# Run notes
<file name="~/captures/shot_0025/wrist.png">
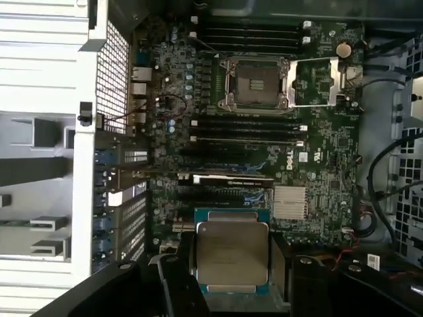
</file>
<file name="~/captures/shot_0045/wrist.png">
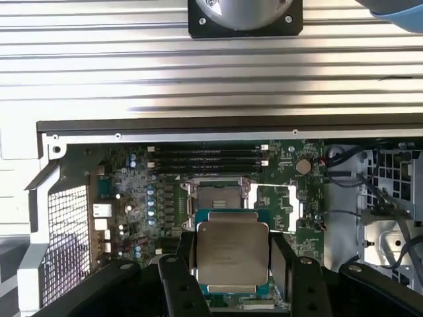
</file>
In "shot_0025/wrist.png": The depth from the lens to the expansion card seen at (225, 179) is 29 centimeters.
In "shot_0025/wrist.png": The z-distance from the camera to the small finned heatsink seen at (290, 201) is 36 centimeters.
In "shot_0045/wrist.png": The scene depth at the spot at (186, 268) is 11 centimeters.
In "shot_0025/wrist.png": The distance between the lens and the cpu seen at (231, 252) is 16 centimeters.
